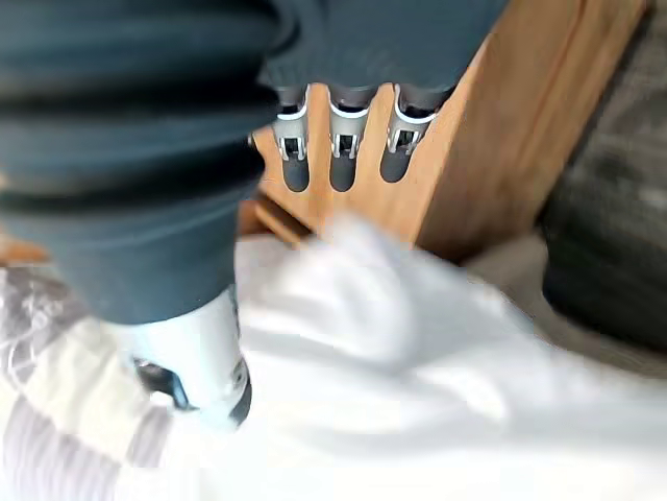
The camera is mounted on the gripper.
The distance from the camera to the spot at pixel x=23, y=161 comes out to 1.8 inches.
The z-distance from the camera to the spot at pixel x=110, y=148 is 1.8 inches.
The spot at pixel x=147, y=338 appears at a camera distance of 2.8 inches.
